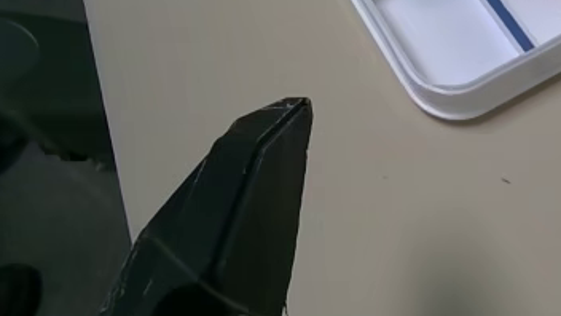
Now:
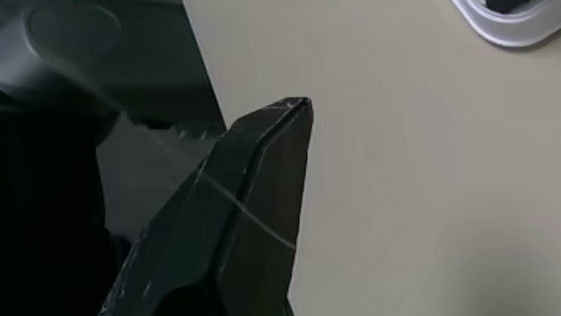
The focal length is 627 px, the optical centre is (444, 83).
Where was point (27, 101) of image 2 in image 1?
out of view
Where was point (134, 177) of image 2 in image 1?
[50, 203]
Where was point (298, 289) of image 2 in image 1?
out of view
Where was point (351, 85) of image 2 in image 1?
hidden
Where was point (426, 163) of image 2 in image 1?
[345, 242]
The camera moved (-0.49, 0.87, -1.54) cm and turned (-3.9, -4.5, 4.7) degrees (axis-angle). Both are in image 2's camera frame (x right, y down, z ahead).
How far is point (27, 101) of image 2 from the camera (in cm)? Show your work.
Match in image 1: out of view, so can't triangulate
Depth ≈ 40.0 cm
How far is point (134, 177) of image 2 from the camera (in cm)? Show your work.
Match in image 1: (50, 203)
Lens distortion: too large to triangulate
Depth ≈ 112.6 cm
